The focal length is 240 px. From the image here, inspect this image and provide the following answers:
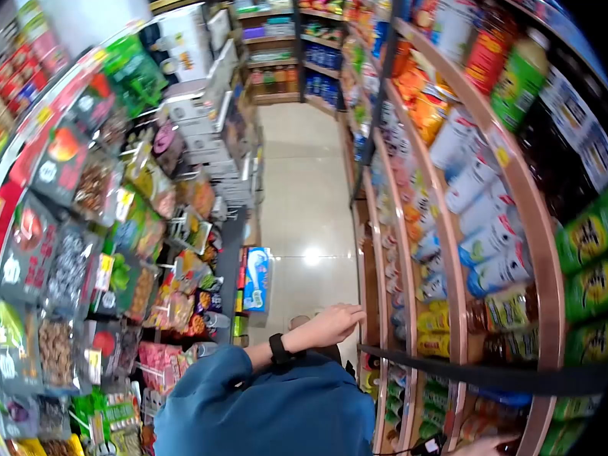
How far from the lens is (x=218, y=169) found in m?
0.98

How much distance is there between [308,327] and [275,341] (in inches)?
2.46

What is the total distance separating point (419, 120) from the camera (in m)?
0.53

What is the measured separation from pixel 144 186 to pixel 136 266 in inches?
8.13

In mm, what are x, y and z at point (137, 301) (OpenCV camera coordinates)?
(-422, 190, 473)

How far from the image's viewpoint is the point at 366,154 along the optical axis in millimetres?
1077

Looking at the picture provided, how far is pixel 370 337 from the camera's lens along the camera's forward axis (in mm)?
1050

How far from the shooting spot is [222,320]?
1014 mm

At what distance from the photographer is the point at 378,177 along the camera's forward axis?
100.6cm

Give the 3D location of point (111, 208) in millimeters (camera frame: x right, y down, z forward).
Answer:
(-387, -42, 357)

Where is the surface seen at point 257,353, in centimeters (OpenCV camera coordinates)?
(-7.6, 21.3, 35.5)

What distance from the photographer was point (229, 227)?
1265mm

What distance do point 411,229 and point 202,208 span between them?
82.1 cm

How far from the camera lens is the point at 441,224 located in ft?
1.54

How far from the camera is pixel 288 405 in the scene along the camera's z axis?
8.31 inches
